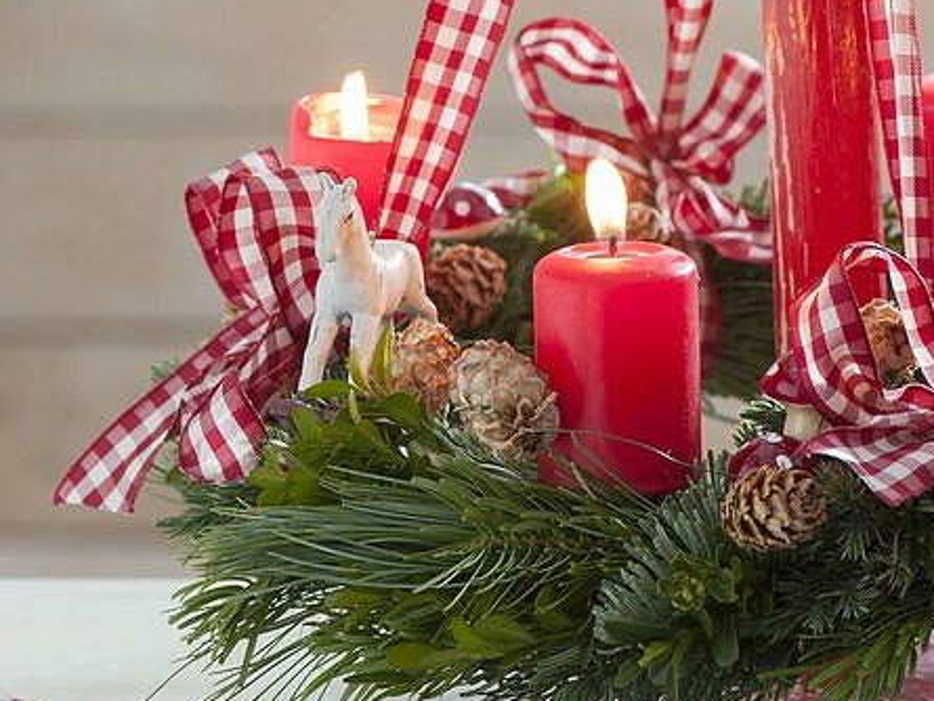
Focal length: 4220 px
Does the red candle on wreath at (620, 351) surpass 0.11 metres in width?
Answer: no
what length is the red candle on wreath at (620, 351)
Answer in a sentence.
Answer: It's about 0.11 metres long.
So how far is the red candle on wreath at (620, 351) from the evergreen wreath at (672, 584)? Tell me briefly.
Answer: Roughly 0.09 metres in a straight line.
From this vantage point, how far off is the evergreen wreath at (672, 584)? Tell me briefly.
Answer: Looks like 1.29 metres.
